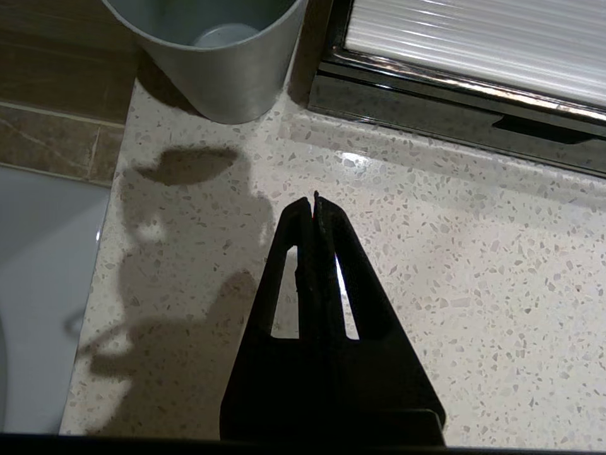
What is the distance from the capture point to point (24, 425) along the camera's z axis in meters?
0.431

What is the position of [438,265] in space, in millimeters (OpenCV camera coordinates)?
(79, 22, 243)

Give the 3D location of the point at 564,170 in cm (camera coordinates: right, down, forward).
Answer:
(15.7, -3.4, 25.3)

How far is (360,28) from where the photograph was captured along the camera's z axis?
17.4cm

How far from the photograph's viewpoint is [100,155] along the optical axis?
49.1 cm

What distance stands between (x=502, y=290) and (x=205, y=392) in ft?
0.603

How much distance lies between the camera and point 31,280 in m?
0.443

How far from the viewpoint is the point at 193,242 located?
0.231 meters

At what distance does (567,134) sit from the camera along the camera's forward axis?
0.655ft

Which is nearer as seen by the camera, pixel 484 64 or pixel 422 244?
pixel 484 64

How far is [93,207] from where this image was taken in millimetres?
455

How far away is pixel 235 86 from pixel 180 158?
0.244ft

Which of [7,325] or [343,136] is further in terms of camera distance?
[7,325]

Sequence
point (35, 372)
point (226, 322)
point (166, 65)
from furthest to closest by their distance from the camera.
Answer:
point (35, 372) → point (226, 322) → point (166, 65)

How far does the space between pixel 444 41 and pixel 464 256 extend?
0.400 ft

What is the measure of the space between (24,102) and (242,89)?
0.454 metres

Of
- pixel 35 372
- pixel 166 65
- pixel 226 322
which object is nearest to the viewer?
pixel 166 65

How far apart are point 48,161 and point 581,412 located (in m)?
0.572

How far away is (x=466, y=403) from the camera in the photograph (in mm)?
243

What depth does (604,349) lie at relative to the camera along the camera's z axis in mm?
253

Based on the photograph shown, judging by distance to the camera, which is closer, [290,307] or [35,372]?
[290,307]

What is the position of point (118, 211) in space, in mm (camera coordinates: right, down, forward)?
(-106, -9, 228)

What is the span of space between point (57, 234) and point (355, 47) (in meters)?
0.419
